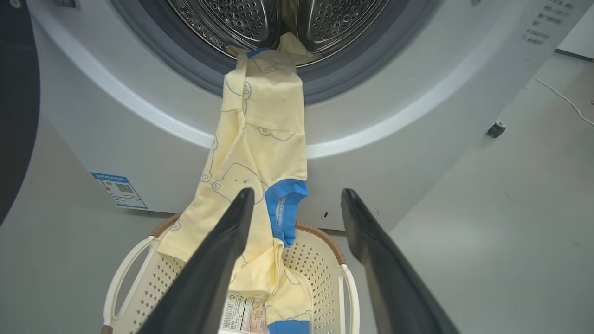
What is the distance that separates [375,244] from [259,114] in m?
0.221

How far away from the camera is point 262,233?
34.0cm

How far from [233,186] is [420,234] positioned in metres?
0.469

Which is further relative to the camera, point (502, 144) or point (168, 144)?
point (502, 144)

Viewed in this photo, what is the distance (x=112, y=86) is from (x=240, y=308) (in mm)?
359

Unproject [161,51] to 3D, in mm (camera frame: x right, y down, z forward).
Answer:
(-143, -117, 234)

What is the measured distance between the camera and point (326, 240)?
0.349m

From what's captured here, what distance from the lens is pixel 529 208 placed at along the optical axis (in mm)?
661

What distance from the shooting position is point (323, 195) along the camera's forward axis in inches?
15.58

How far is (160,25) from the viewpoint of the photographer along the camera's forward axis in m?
0.229

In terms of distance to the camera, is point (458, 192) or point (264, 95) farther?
point (458, 192)

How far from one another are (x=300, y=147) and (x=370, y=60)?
0.415 ft

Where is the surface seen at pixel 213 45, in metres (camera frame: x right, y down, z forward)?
(-0.113, -0.157, 0.304)

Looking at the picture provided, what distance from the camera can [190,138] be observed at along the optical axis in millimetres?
291

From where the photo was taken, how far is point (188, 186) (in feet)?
1.192

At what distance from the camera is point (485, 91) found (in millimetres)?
247

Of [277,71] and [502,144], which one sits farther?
[502,144]
